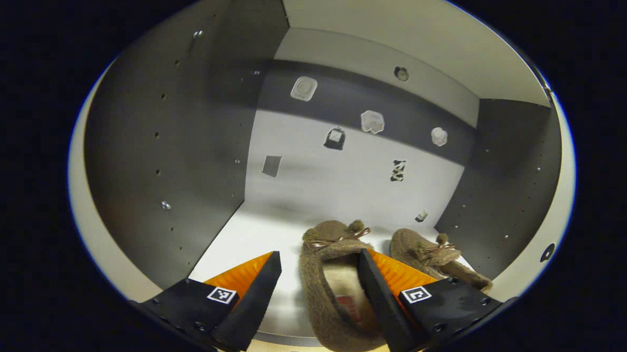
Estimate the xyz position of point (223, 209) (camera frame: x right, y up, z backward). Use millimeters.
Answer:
(-147, -61, -245)

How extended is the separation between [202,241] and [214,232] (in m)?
0.038

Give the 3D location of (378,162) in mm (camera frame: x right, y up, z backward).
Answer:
(129, 31, -318)

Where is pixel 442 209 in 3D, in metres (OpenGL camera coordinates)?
(0.355, -0.106, -0.359)

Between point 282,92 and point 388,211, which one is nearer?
point 282,92

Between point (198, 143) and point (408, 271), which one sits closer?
point (408, 271)

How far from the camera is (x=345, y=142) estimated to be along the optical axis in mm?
305

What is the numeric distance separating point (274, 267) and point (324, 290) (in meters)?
0.050

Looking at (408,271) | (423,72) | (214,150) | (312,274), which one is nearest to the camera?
(408,271)

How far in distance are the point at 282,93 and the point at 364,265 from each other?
31.4cm

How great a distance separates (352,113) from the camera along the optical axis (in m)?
0.284

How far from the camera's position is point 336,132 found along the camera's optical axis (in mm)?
299

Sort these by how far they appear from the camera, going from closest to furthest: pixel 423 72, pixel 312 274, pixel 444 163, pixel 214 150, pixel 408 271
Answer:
pixel 408 271 → pixel 312 274 → pixel 214 150 → pixel 423 72 → pixel 444 163

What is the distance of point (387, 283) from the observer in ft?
0.267

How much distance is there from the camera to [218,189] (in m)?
0.215

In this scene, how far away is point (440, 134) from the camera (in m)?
0.287

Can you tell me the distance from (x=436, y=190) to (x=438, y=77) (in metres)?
0.312

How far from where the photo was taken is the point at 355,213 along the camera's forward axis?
364mm

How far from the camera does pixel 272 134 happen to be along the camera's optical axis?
301mm

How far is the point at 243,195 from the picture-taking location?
1.110ft

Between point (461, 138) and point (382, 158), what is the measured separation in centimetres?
23.5

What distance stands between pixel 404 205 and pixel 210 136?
0.407 metres

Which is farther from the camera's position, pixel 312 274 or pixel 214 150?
pixel 214 150
